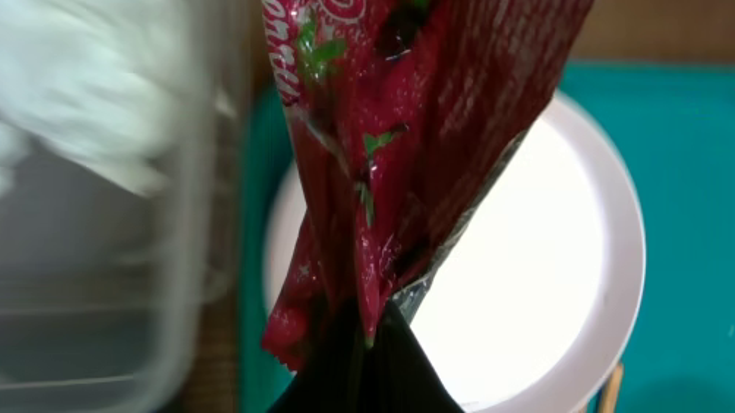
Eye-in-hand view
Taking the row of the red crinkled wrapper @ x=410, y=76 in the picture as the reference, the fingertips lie below it.
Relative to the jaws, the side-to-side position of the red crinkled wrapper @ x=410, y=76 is 0.9 cm to the right.
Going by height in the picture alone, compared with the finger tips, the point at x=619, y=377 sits lower.
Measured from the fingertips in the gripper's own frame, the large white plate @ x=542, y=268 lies 9.1 cm to the right, 9.3 cm down and 12.5 cm forward.
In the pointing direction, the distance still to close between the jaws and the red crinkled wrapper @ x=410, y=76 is 2.1 cm.
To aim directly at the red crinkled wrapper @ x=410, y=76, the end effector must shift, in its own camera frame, up.
